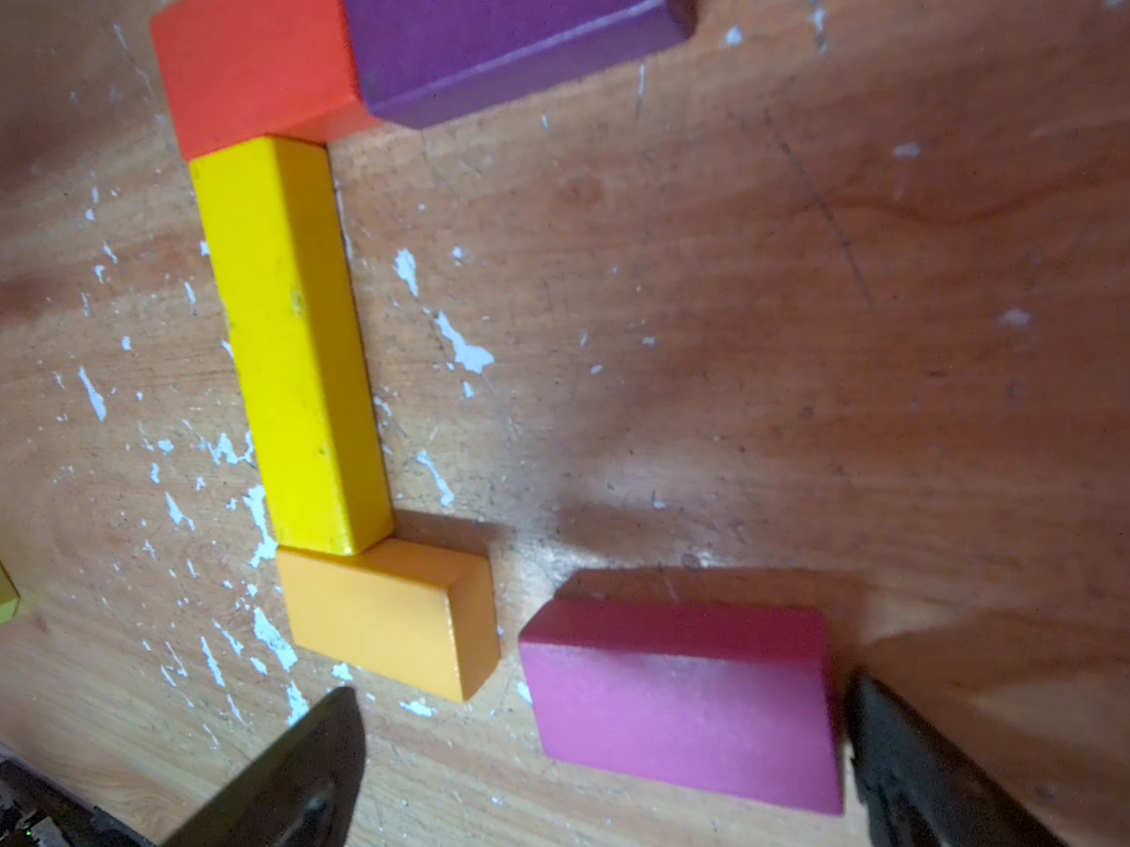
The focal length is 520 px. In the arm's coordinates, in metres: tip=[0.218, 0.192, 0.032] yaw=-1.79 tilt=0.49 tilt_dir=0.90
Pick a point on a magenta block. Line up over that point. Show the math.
Magenta block: at (683, 703)
Where the gripper would land: (621, 692)
Offset right in the image ≈ 0.012 m
Offset up in the image ≈ 0.002 m
Image right, in the arm's axes = (cos(yaw), sin(yaw)) = (cos(-1.79), sin(-1.79)) = (-0.217, -0.976)
Image up, in the arm's axes = (-sin(yaw), cos(yaw)) = (0.976, -0.217)
Move = offset right × image right + offset up × image up = 0.012 × (-0.217, -0.976) + 0.002 × (0.976, -0.217) = (-0.001, -0.012) m
New position = tip + move = (0.218, 0.192) + (-0.001, -0.012) = (0.217, 0.180) m
Length of the move = √((-0.001)² + (-0.012)²) = 0.012 m
Already lined up (within 0.02 m)? 0.012 < 0.02, so yes
